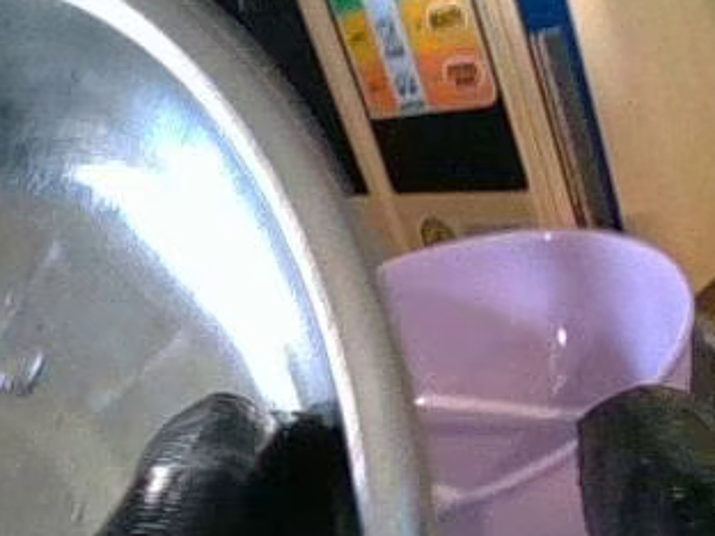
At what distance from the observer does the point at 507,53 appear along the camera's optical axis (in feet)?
0.972

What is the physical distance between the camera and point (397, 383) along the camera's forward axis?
0.247 feet

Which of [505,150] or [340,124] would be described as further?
[340,124]

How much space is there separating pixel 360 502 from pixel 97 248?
75 mm

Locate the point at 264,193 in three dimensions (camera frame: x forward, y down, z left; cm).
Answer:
(8.4, -0.7, 0.8)

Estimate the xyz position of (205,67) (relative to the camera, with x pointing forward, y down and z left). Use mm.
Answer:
(92, -19, 15)

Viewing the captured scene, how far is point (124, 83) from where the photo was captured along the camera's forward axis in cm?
11.1

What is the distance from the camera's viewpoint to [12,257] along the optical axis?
13.7cm

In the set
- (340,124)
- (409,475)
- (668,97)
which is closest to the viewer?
(409,475)

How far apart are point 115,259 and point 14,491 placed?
0.126 ft

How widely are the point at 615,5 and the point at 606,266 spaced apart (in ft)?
0.248

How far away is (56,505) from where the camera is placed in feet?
0.445

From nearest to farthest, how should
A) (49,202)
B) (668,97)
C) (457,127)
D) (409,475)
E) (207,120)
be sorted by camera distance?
1. (409,475)
2. (207,120)
3. (49,202)
4. (668,97)
5. (457,127)

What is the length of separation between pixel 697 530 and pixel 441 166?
0.909 ft

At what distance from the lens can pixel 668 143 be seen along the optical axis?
0.289m

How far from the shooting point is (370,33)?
337 mm

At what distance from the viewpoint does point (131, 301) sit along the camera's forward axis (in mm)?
134

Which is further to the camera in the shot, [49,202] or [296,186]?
[49,202]

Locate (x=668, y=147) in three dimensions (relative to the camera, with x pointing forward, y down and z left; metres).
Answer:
(0.290, -0.037, -0.096)

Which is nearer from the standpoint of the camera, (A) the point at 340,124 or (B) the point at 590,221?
(B) the point at 590,221

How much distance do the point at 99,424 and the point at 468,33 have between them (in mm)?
208

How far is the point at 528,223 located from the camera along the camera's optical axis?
0.323 m

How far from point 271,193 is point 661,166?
23.2cm
